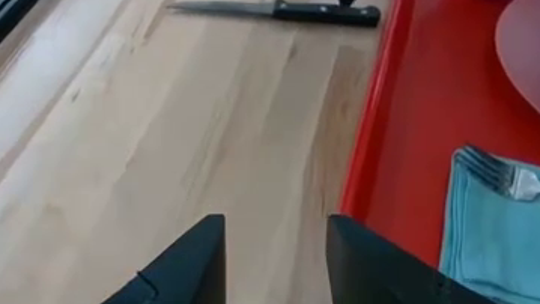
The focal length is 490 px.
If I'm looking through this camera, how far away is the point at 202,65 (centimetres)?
44.9
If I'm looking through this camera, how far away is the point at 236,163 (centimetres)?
38.4
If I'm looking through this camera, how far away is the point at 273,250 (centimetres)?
34.0
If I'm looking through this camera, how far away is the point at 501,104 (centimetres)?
42.6
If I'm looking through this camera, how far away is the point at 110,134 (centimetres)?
39.6
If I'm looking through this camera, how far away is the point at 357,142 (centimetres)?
37.5
